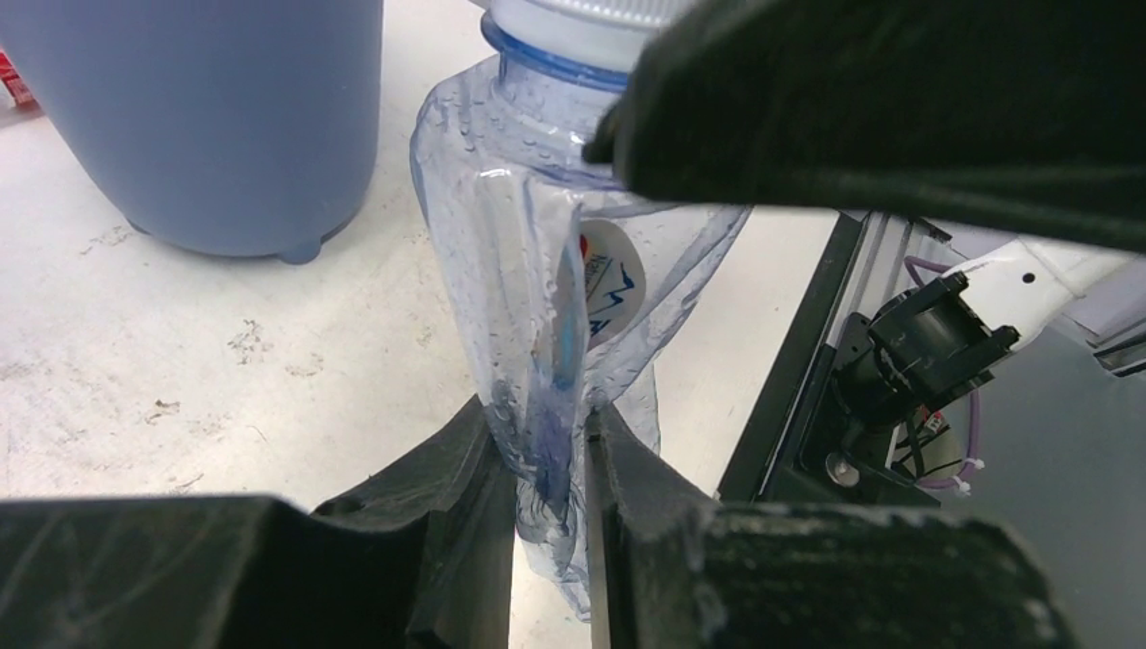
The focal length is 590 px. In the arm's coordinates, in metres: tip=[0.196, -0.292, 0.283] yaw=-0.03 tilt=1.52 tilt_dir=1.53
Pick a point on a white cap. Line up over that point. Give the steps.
White cap: at (595, 33)
Spot straight below the gripper: (457, 606)
Offset right in the picture ≈ -0.012 m (measured parallel to the ground, though from here the point appears right of the landing spot)
Offset up in the picture ≈ 0.023 m
Picture right, in the arm's axes = (cos(yaw), sin(yaw)) = (cos(-0.03), sin(-0.03)) = (1.000, -0.030)
Picture up, in the arm's axes = (-sin(yaw), cos(yaw)) = (0.030, 1.000)
Move = offset right · picture right + offset up · picture up = -0.012 · (1.000, -0.030) + 0.023 · (0.030, 1.000) = (-0.011, 0.023) m
Goal = tip + move = (0.196, -0.292) + (-0.011, 0.023) = (0.185, -0.269) m
Length of the move = √((-0.011)² + 0.023²) = 0.025 m
Lined up before the move (within 0.02 m)? 0.025 ≥ 0.02, so no
